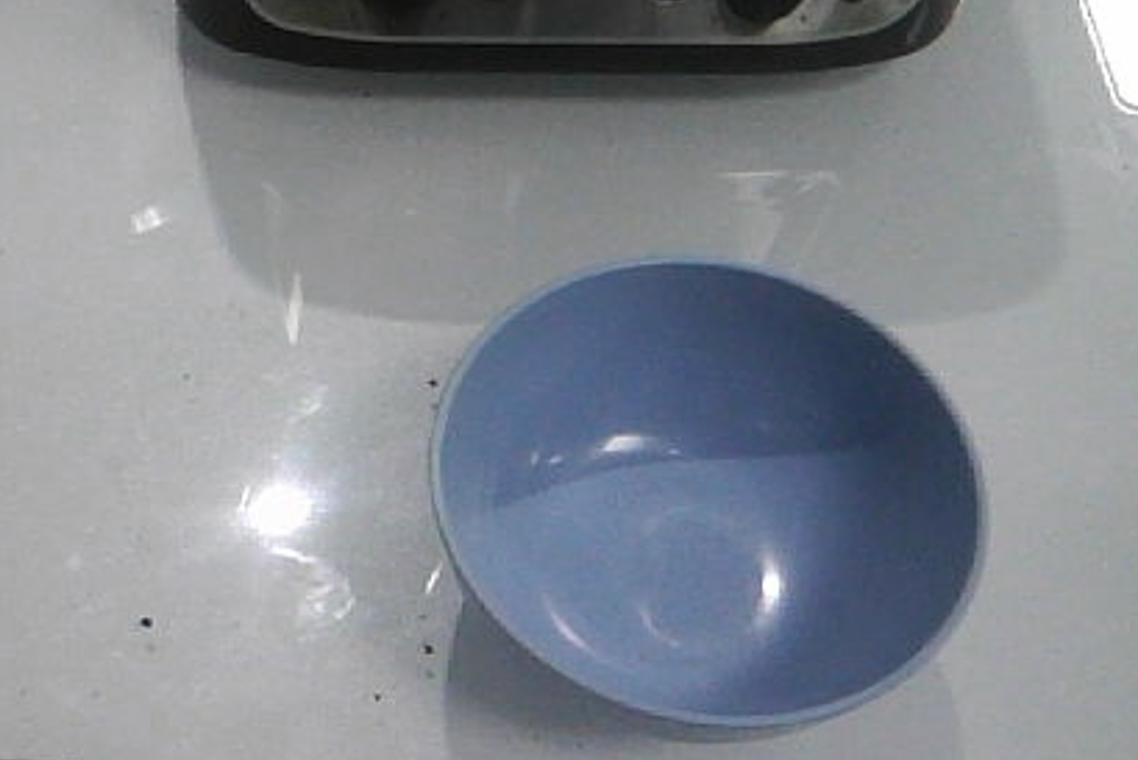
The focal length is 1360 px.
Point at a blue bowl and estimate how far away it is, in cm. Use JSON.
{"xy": [710, 488], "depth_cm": 39.5}
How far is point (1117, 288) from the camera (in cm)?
43.6
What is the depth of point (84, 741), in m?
0.359
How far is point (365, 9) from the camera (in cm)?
44.0
